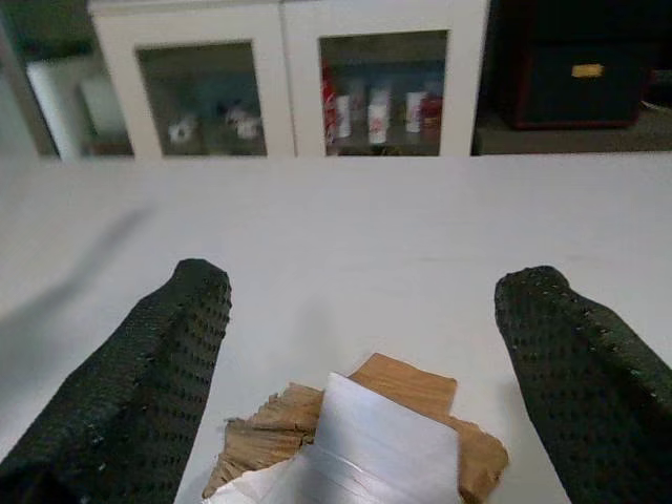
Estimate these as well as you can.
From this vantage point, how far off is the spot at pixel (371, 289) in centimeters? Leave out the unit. 28.2
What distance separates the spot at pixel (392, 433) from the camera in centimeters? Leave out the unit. 15.7
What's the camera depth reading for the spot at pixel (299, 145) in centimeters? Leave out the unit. 87.9
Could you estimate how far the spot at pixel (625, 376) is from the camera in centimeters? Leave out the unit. 6.4
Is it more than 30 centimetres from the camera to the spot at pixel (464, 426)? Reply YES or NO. NO
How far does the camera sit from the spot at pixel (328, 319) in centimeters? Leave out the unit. 25.9
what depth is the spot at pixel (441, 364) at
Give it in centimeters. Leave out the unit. 22.2
